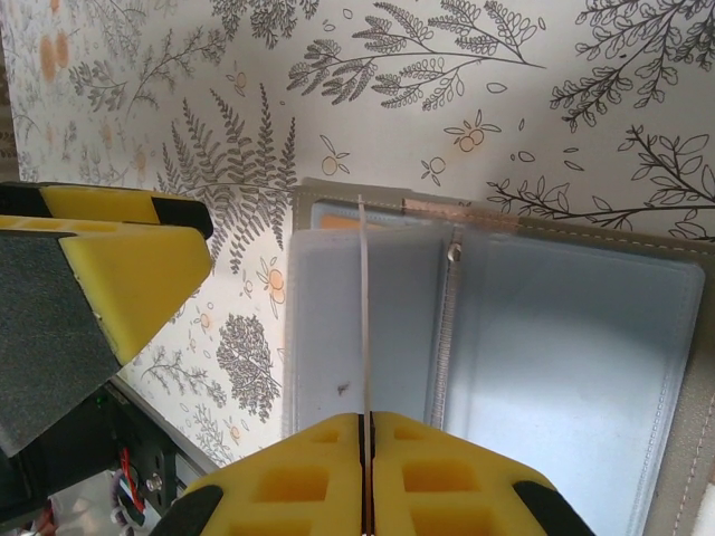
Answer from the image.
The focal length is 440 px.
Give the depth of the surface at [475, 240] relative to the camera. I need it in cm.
14.6 centimeters
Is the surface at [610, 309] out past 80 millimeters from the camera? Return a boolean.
true
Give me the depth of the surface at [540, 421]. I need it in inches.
5.5 inches
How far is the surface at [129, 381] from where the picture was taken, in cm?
37.6 centimeters
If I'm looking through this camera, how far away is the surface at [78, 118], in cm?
36.0 centimeters
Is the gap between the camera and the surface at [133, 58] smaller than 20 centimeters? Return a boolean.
false
